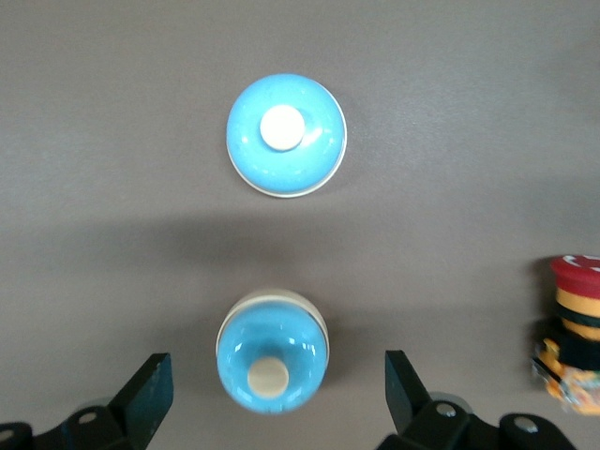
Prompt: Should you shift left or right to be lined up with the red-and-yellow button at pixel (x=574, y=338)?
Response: right

